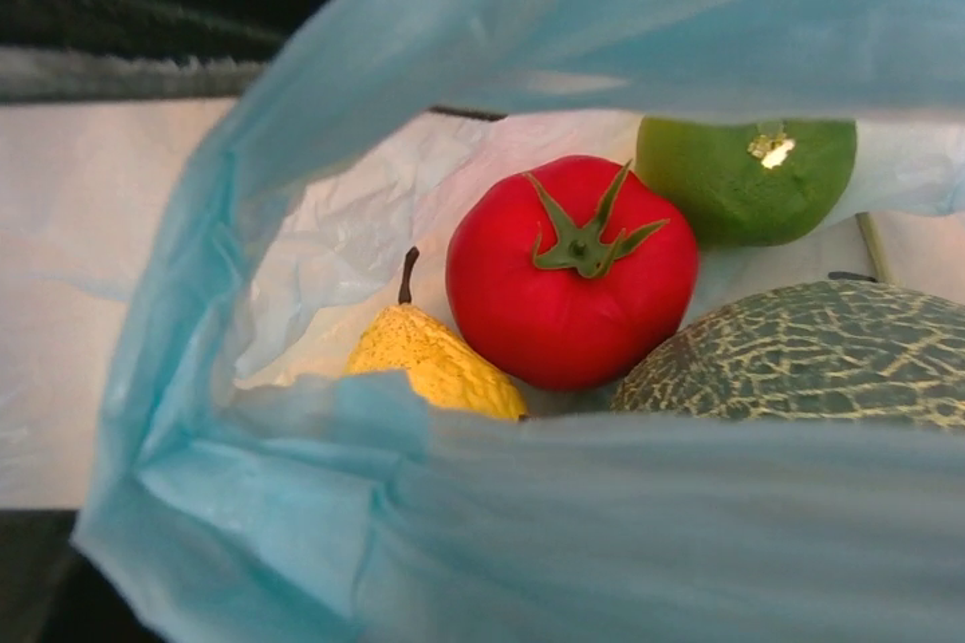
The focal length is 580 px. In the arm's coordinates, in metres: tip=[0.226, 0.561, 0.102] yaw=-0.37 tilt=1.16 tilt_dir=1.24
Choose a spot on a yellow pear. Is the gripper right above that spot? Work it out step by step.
Yellow pear: pixel (437, 363)
Where the gripper would land: (475, 468)
Error right in the picture ~ -0.008 m
Error up in the picture ~ 0.025 m
Picture right, in the arm's axes = (cos(yaw), sin(yaw)) = (cos(-0.37), sin(-0.37)) = (0.932, -0.362)
Picture up, in the arm's axes = (-sin(yaw), cos(yaw)) = (0.362, 0.932)
Move = error right * picture right + error up * picture up = -0.008 * (0.932, -0.362) + 0.025 * (0.362, 0.932) = (0.002, 0.026) m
New position = tip + move = (0.226, 0.561) + (0.002, 0.026) = (0.228, 0.587) m
Distance to move = sqrt(0.002**2 + 0.026**2) = 0.026 m
Lined up (within 0.02 m)? 0.026 >= 0.02, so no
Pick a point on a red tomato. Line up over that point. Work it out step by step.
Red tomato: pixel (570, 268)
Where the gripper would land: (475, 468)
Error right in the picture ~ 0.034 m
Error up in the picture ~ 0.054 m
Picture right, in the arm's axes = (cos(yaw), sin(yaw)) = (cos(-0.37), sin(-0.37)) = (0.932, -0.362)
Picture up, in the arm's axes = (-sin(yaw), cos(yaw)) = (0.362, 0.932)
Move = error right * picture right + error up * picture up = 0.034 * (0.932, -0.362) + 0.054 * (0.362, 0.932) = (0.051, 0.038) m
New position = tip + move = (0.226, 0.561) + (0.051, 0.038) = (0.277, 0.599) m
Distance to move = sqrt(0.051**2 + 0.038**2) = 0.064 m
Lined up before moving (within 0.02 m)? 0.064 >= 0.02, so no
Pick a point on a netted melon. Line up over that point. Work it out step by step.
Netted melon: pixel (839, 354)
Where the gripper would land: (475, 468)
Error right in the picture ~ 0.082 m
Error up in the picture ~ 0.009 m
Picture right, in the arm's axes = (cos(yaw), sin(yaw)) = (cos(-0.37), sin(-0.37)) = (0.932, -0.362)
Picture up, in the arm's axes = (-sin(yaw), cos(yaw)) = (0.362, 0.932)
Move = error right * picture right + error up * picture up = 0.082 * (0.932, -0.362) + 0.009 * (0.362, 0.932) = (0.080, -0.021) m
New position = tip + move = (0.226, 0.561) + (0.080, -0.021) = (0.306, 0.540) m
Distance to move = sqrt(0.080**2 + (-0.021)**2) = 0.083 m
Lined up before moving (within 0.02 m)? 0.083 >= 0.02, so no
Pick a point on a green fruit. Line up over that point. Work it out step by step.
Green fruit: pixel (744, 166)
Where the gripper would land: (475, 468)
Error right in the picture ~ 0.093 m
Error up in the picture ~ 0.089 m
Picture right, in the arm's axes = (cos(yaw), sin(yaw)) = (cos(-0.37), sin(-0.37)) = (0.932, -0.362)
Picture up, in the arm's axes = (-sin(yaw), cos(yaw)) = (0.362, 0.932)
Move = error right * picture right + error up * picture up = 0.093 * (0.932, -0.362) + 0.089 * (0.362, 0.932) = (0.119, 0.049) m
New position = tip + move = (0.226, 0.561) + (0.119, 0.049) = (0.345, 0.610) m
Distance to move = sqrt(0.119**2 + 0.049**2) = 0.129 m
Lined up before moving (within 0.02 m)? 0.129 >= 0.02, so no
